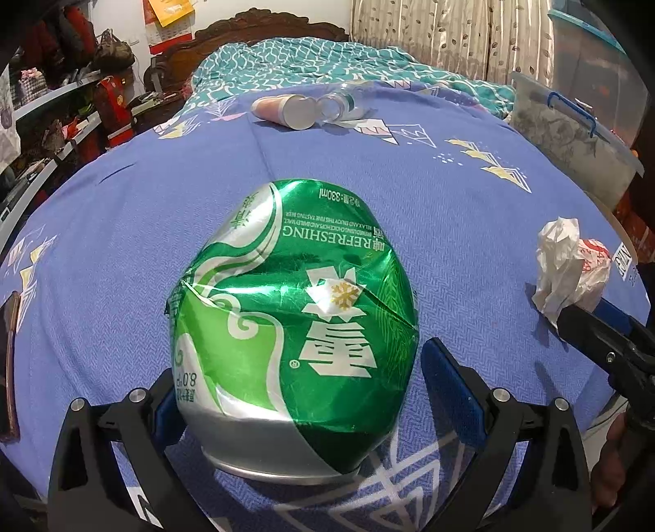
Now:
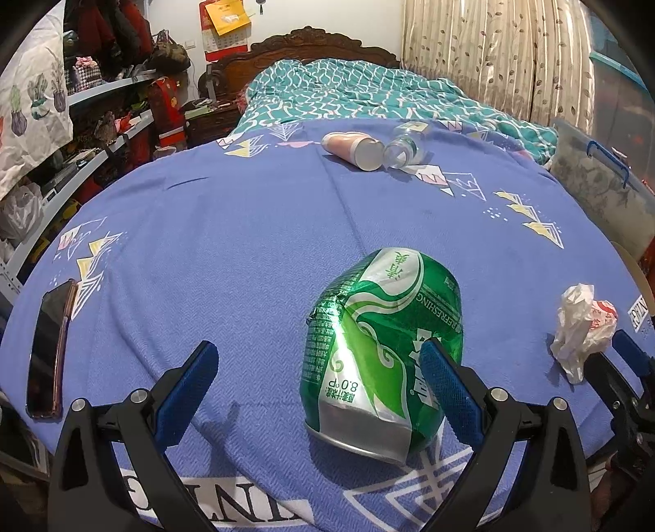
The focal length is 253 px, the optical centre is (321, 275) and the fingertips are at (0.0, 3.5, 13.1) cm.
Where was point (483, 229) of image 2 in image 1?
[435, 174]
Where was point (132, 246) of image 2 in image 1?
[60, 246]
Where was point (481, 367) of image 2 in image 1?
[452, 334]
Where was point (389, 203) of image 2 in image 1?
[320, 155]
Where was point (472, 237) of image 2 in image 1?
[420, 181]
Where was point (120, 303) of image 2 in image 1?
[45, 306]
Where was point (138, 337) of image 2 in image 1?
[57, 340]
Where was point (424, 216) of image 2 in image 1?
[360, 164]
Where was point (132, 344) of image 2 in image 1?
[53, 348]
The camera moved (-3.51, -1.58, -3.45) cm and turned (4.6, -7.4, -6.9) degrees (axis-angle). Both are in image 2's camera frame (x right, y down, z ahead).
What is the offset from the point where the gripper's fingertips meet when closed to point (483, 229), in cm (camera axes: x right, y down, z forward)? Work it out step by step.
In image 1: (435, 174)
Lens distortion: too large to triangulate
Depth by eye: about 24.4 cm
Right of the camera: about 18.6 cm
Down from the camera: about -5.3 cm
Offset = (right, down, depth) - fingertips = (18.6, -5.3, 24.4) - (0.0, 3.5, 13.1) = (18.6, -8.8, 11.3) cm
Would closing now pinch that exact spot? no
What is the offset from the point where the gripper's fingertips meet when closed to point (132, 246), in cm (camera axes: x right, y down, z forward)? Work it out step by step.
In image 1: (60, 246)
Lens distortion: too large to triangulate
Depth by eye: about 23.5 cm
Right of the camera: about -22.3 cm
Down from the camera: about -3.5 cm
Offset = (right, down, depth) - fingertips = (-22.3, -3.5, 23.5) - (0.0, 3.5, 13.1) = (-22.3, -7.0, 10.4) cm
Would closing now pinch that exact spot? no
